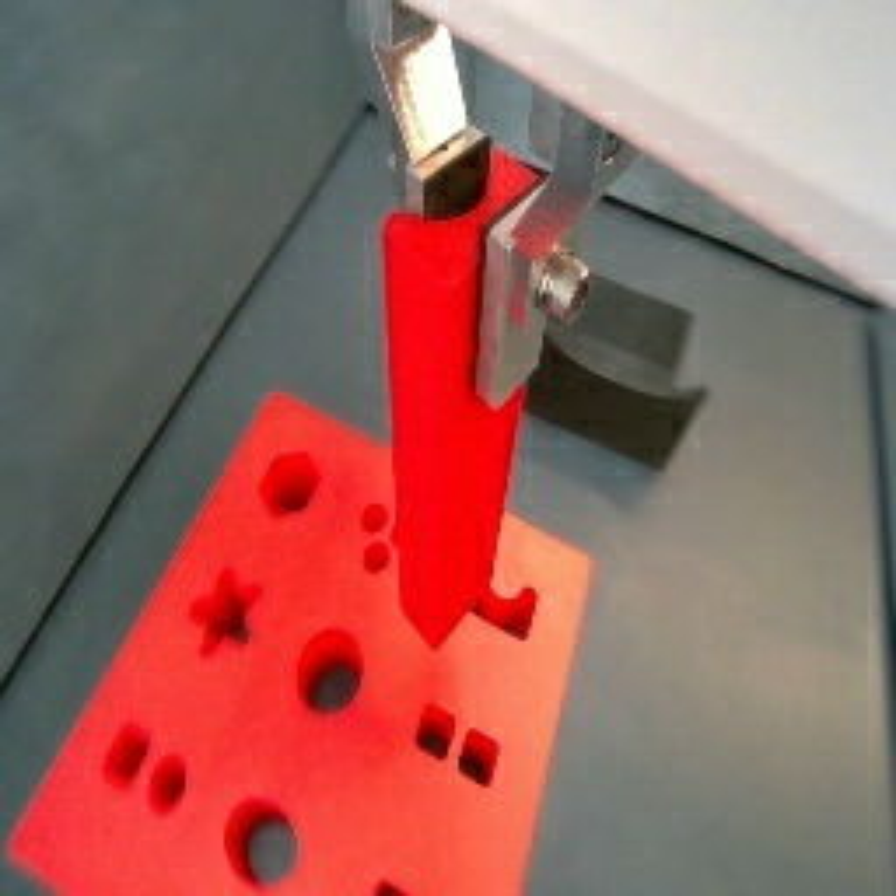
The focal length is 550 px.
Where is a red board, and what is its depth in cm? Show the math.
Pixel: (211, 722)
Edge pixels: (139, 626), (530, 836)
Apparent size = √((530 − 139)² + (836 − 626)²) = 444 px
Physical size ≈ 22.7 cm
Depth = focal length × physical size / apparent size = 550 × 22.7 / 444 = 28.1 cm
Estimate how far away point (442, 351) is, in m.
0.128
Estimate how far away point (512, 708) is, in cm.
29.9
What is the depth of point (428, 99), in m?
0.111
